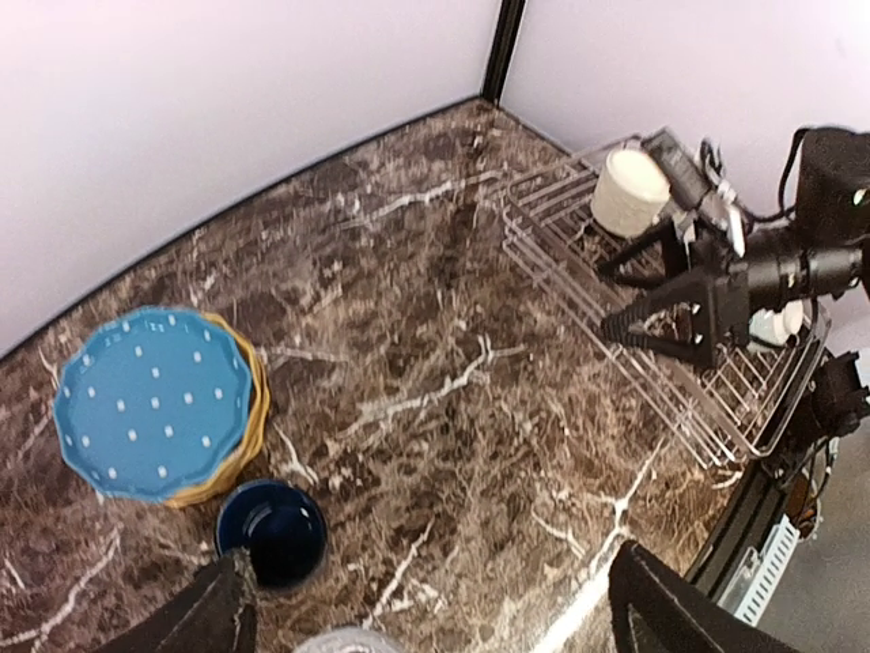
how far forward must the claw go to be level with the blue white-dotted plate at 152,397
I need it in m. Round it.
0.25 meters
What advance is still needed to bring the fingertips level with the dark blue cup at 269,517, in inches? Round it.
9 inches
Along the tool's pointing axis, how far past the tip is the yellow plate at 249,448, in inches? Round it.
10 inches
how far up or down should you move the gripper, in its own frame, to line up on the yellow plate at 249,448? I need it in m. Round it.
down by 0.17 meters
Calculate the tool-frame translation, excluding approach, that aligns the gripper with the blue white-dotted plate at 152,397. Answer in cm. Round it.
left by 25 centimeters; down by 12 centimeters
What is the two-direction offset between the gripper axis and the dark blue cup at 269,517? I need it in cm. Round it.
left by 14 centimeters; down by 22 centimeters
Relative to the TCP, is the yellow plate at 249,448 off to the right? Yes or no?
no
